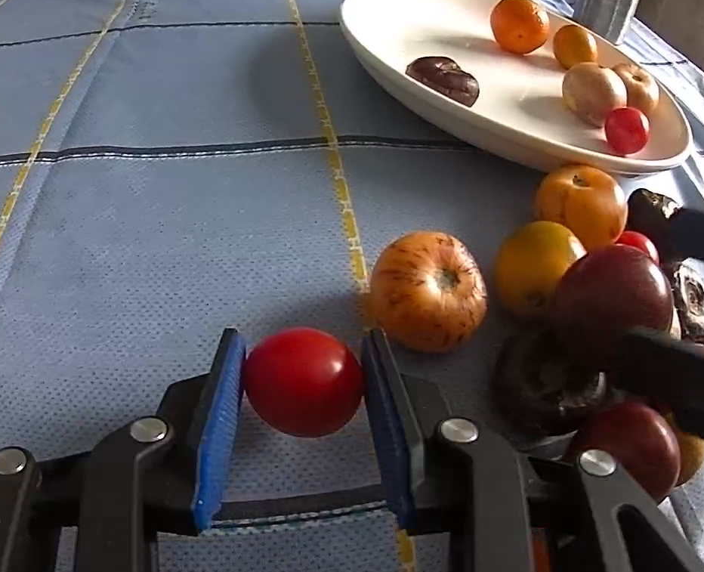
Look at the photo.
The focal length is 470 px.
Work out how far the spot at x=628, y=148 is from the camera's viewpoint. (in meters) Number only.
0.240
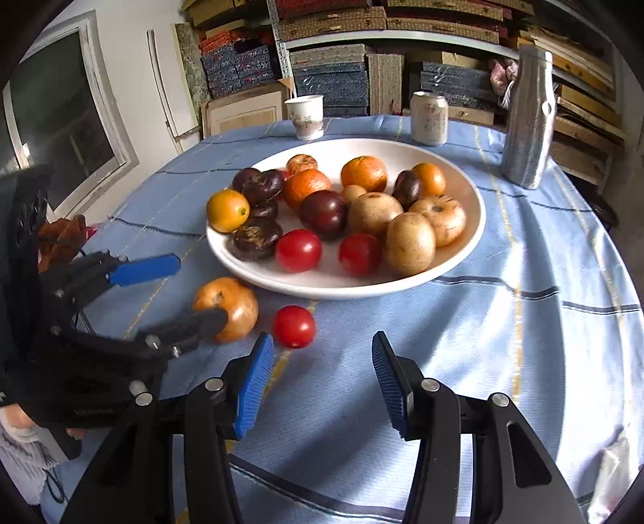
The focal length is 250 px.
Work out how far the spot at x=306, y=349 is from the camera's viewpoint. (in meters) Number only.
0.156
